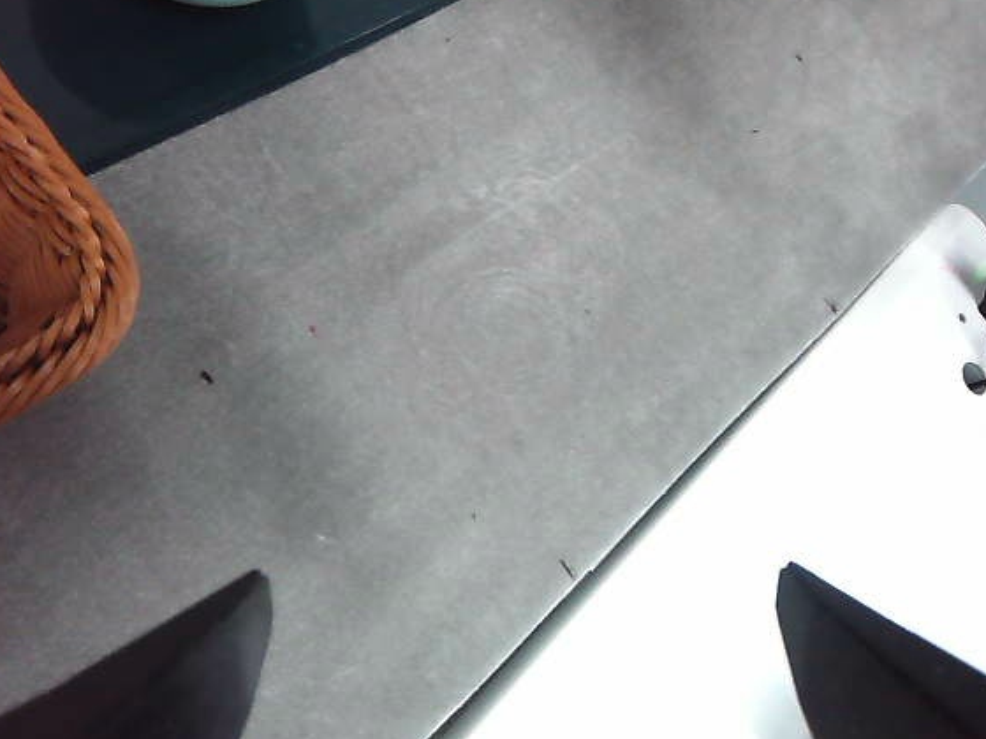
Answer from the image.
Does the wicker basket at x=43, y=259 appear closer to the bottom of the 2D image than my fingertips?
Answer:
No.
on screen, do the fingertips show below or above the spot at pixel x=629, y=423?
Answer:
The fingertips appear below the spot at pixel x=629, y=423 in the picture.
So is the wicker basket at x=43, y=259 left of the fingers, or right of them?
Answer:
Left.
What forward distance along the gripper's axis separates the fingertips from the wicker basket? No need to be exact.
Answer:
That'd be 13 cm.
